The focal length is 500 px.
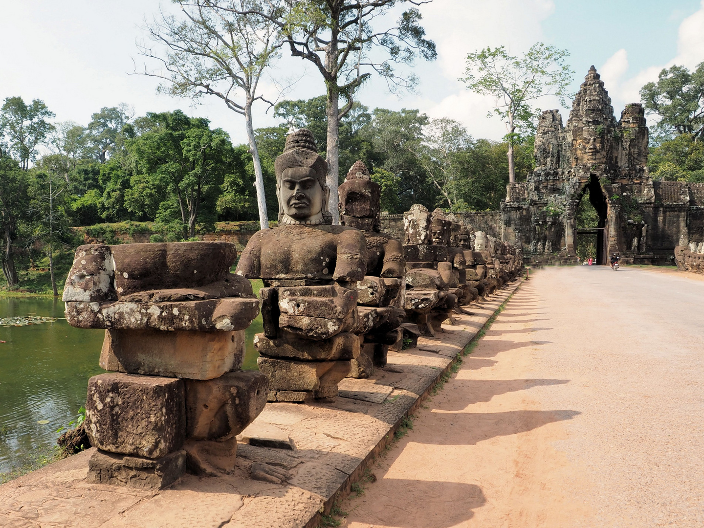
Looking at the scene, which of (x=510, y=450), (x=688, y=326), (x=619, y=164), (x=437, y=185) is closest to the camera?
(x=510, y=450)

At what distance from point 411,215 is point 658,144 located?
2129 inches

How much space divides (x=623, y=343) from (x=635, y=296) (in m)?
6.87

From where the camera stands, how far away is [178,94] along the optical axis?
19828 mm

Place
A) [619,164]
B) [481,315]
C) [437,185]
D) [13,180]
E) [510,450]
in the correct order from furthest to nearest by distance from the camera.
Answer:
[437,185], [619,164], [13,180], [481,315], [510,450]

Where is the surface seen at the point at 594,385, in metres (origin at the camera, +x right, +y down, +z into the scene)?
(2.41, 1.21, 4.93)

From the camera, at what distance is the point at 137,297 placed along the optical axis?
7.43 feet

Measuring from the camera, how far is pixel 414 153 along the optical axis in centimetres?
4166

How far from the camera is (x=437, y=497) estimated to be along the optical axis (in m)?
2.66

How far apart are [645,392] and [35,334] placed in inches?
482

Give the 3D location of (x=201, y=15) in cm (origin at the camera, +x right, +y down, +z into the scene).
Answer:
(-586, -970, 1933)

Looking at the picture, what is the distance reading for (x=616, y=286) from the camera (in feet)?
53.0

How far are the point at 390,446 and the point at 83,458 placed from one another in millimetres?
1845

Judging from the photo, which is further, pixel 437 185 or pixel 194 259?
pixel 437 185

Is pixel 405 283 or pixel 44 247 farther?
pixel 44 247

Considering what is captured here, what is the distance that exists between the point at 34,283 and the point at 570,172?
3268cm

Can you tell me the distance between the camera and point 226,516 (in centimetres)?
202

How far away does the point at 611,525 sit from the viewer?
2371 millimetres

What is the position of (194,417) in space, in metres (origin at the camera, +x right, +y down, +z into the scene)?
(-0.75, 0.73, 2.36)

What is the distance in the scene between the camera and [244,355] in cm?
257

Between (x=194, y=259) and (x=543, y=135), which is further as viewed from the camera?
(x=543, y=135)

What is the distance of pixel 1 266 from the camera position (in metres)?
23.4

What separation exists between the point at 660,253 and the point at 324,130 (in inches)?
998
